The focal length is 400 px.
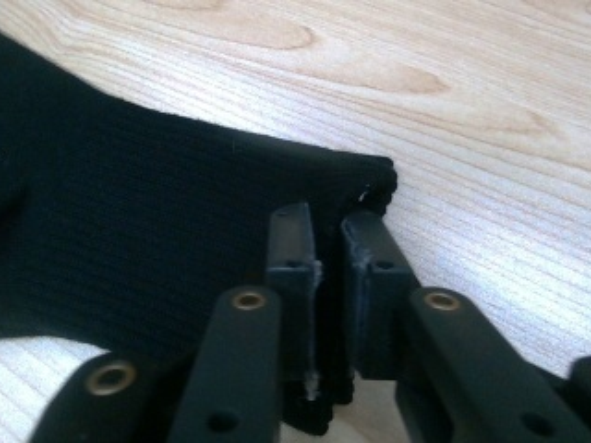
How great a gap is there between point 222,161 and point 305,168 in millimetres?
24

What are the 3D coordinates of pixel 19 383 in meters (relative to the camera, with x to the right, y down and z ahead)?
(-0.081, 0.048, 0.114)

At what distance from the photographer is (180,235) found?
0.329 ft

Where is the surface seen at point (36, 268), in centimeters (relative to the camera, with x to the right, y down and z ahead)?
(-6.5, 1.2, 9.8)

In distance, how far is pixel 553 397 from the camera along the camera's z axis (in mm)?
50

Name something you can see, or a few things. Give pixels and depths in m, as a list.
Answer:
- cloth [78, 205]: 0.107 m

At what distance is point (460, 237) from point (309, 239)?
61 mm

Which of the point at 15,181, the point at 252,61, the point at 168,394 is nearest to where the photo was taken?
the point at 168,394

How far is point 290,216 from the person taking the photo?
0.309 feet

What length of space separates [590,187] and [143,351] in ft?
0.45

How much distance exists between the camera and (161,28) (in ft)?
0.52

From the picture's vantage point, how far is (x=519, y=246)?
12.1 centimetres

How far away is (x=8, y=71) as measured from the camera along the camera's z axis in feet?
0.48

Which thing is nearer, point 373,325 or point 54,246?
point 373,325

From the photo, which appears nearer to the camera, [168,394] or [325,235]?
[168,394]

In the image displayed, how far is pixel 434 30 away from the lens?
150 millimetres

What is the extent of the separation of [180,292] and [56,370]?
0.157ft

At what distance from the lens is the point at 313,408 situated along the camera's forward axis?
8.7 centimetres
